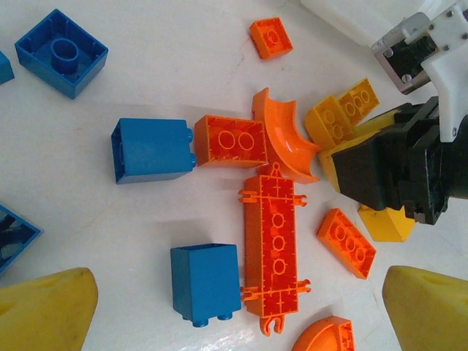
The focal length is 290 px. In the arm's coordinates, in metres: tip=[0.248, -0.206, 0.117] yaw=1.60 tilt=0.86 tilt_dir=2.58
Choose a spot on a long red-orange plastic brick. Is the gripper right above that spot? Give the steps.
Long red-orange plastic brick: at (338, 234)
Going straight down, the gripper lands at: (150, 264)
Error right in the image ~ 0.166 m
Error up in the image ~ 0.018 m
Image right, in the arm's axes = (cos(yaw), sin(yaw)) = (cos(1.60), sin(1.60)) = (-0.029, 1.000)
Image up, in the arm's axes = (-sin(yaw), cos(yaw)) = (-1.000, -0.029)
Move = error right * image right + error up * image up = 0.166 * (-0.029, 1.000) + 0.018 * (-1.000, -0.029) = (-0.023, 0.165) m
Goal = tip + move = (0.248, -0.206) + (-0.023, 0.165) = (0.225, -0.041) m
Distance to move = sqrt((-0.023)**2 + 0.165**2) = 0.167 m
Lined up (within 0.02 m)? 0.167 >= 0.02, so no
